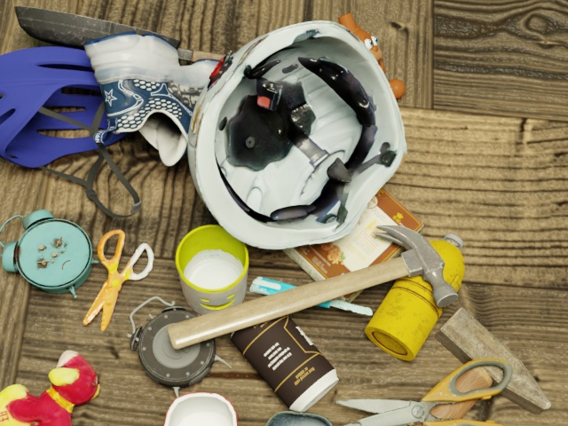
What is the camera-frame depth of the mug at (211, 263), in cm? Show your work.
Edges: (206, 224), (206, 313)
True size across the view ~ 10.6 cm
Size in the image = 313 - 224 = 89 px
Focal length ~ 810 px
Distance = focal length * true size / size in the image = 810 * 10.6 / 89 = 96.5 cm
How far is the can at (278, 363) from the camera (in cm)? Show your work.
Edges: (252, 326), (318, 401)
True size across the view ~ 11.8 cm
Size in the image = sqrt((318 - 252)**2 + (401 - 326)**2) = 100 px
Distance = focal length * true size / size in the image = 810 * 11.8 / 100 = 95.6 cm
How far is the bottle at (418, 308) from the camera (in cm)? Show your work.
Edges: (453, 242), (383, 351)
True size across the view ~ 16.0 cm
Size in the image = sqrt((453 - 383)**2 + (351 - 242)**2) = 130 px
Distance = focal length * true size / size in the image = 810 * 16.0 / 130 = 99.7 cm
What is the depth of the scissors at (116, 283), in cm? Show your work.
Edges: (123, 230), (102, 331)
True size across the view ~ 12.6 cm
Size in the image = sqrt((123 - 102)**2 + (331 - 230)**2) = 103 px
Distance = focal length * true size / size in the image = 810 * 12.6 / 103 = 99.1 cm
